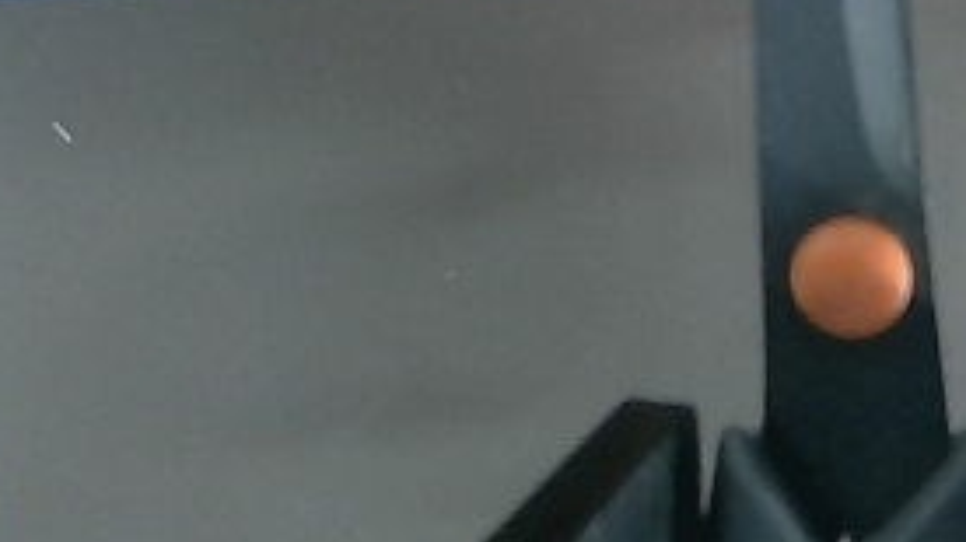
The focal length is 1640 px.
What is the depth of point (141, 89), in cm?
30.5
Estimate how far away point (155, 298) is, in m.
0.31
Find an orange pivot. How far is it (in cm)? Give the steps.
Position in the image: (848, 267)
Edge pixels: (789, 279), (915, 279)
Size in the image = 915 − 789 = 126 px
True size ≈ 1.1 cm
Depth = focal length × true size ÷ size in the image = 1640 × 1.1 ÷ 126 = 14.3 cm
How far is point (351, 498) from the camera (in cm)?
32.1
